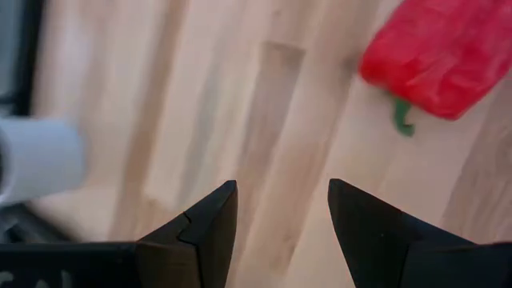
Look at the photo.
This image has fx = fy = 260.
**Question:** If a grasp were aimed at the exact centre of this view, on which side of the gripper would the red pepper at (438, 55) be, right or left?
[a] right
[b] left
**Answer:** [a]

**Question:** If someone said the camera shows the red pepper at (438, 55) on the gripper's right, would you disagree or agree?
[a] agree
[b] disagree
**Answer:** [a]

